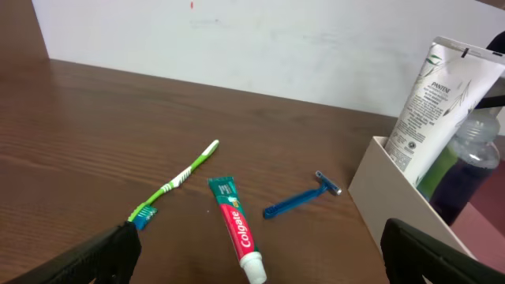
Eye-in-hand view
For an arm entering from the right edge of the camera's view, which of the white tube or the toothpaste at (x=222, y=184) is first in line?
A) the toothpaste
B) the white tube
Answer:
B) the white tube
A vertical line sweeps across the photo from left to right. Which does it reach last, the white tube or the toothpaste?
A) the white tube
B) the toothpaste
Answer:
A) the white tube
